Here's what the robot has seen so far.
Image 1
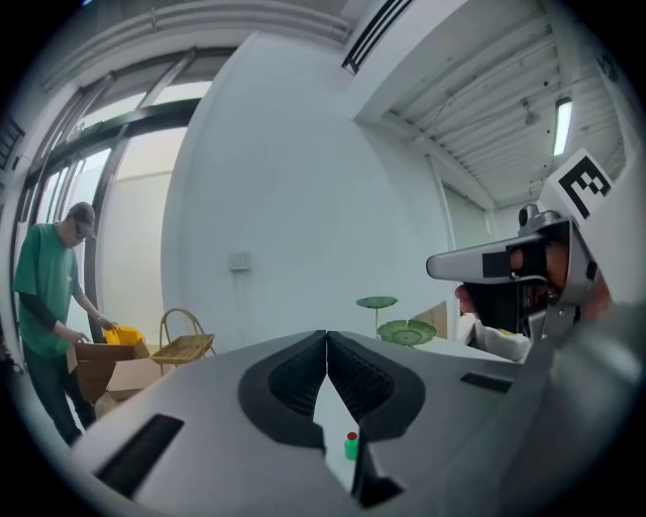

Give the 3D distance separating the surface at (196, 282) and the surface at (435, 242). Measured in 3D, the distance from the surface at (196, 282) to the surface at (435, 242) is 182.4 centimeters.
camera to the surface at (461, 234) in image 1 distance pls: The surface at (461, 234) in image 1 has a depth from the camera of 212.5 centimeters.
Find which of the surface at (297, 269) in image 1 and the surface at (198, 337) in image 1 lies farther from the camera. Of the two, the surface at (297, 269) in image 1 and the surface at (198, 337) in image 1, the farther is the surface at (297, 269) in image 1.
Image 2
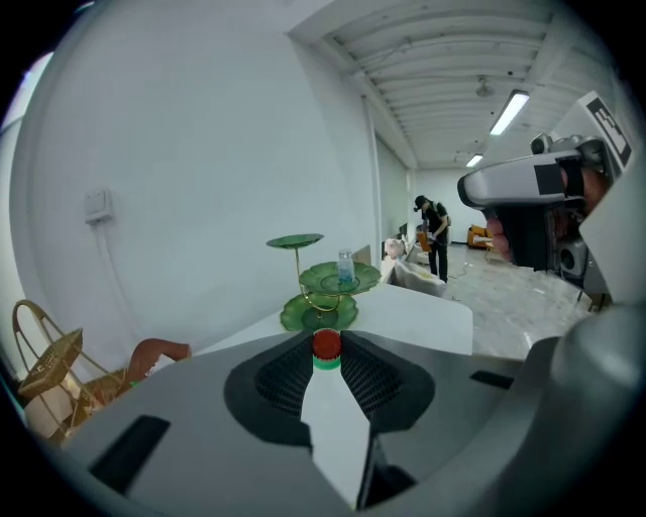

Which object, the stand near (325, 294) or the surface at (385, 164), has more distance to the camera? Of the stand near (325, 294) and the surface at (385, 164), the more remote from the camera is the surface at (385, 164).
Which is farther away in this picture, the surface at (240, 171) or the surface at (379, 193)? For the surface at (240, 171) versus the surface at (379, 193), the deeper object is the surface at (379, 193).
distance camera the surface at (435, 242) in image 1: By my estimate, the surface at (435, 242) in image 1 is 130.0 centimeters from the camera.
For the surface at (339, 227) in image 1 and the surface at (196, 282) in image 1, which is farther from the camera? Of the two, the surface at (339, 227) in image 1 and the surface at (196, 282) in image 1, the farther is the surface at (339, 227) in image 1.
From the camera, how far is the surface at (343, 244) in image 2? The scene depth at the surface at (343, 244) in image 2 is 116.1 centimeters.
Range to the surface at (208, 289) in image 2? The depth of the surface at (208, 289) in image 2 is 46.7 centimeters.
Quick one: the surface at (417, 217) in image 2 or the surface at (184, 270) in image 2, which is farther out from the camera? From the camera's viewpoint, the farther of the surface at (184, 270) in image 2 and the surface at (417, 217) in image 2 is the surface at (417, 217) in image 2.
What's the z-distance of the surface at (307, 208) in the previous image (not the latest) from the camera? Looking through the camera, the surface at (307, 208) in the previous image (not the latest) is about 79.8 centimeters away.
